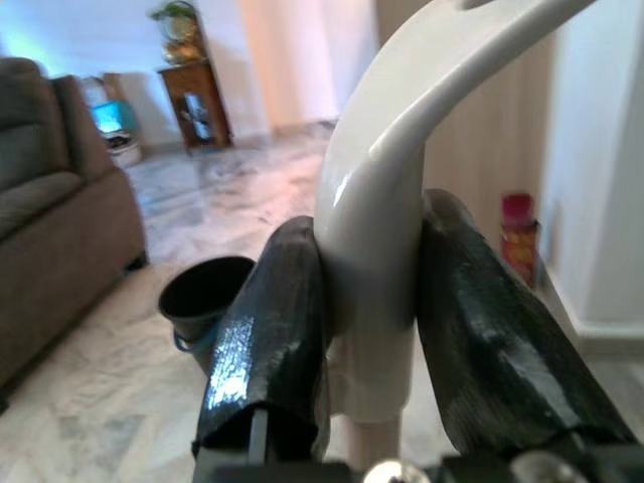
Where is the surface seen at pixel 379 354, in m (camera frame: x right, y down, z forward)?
(0.013, 0.026, 0.090)

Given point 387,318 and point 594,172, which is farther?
point 594,172

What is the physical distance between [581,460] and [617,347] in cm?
104.6

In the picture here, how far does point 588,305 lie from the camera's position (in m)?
0.900

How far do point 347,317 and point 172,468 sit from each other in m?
1.035

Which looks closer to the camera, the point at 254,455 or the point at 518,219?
the point at 254,455

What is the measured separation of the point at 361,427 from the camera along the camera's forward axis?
0.349 ft

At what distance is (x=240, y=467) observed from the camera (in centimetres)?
11.2

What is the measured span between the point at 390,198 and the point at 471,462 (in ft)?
0.234

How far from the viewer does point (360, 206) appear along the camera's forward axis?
69 millimetres

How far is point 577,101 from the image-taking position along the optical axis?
89.9 cm

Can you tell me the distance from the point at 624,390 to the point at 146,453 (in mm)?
1083

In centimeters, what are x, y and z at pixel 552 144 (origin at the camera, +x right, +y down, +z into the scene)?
(59.7, -23.9, 105.1)

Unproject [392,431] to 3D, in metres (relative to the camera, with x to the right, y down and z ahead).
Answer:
(0.019, 0.053, 0.111)

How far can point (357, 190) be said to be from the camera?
0.223 ft

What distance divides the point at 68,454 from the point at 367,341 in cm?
123.8

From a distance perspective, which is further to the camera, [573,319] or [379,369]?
[573,319]

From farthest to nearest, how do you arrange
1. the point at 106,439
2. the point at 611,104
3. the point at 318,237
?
the point at 106,439
the point at 611,104
the point at 318,237

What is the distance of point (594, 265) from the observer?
85.9 centimetres

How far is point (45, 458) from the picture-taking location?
40.04 inches

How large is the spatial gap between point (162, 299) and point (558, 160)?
1068 millimetres

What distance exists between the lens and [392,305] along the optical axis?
0.081 metres

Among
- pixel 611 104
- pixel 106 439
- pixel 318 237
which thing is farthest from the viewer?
pixel 106 439
